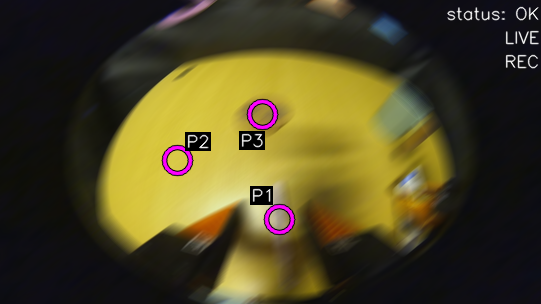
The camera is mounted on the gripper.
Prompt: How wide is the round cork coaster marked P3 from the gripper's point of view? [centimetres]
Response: 8.6

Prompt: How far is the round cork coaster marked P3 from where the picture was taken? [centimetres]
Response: 21.1

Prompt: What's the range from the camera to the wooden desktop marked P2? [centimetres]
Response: 18.0

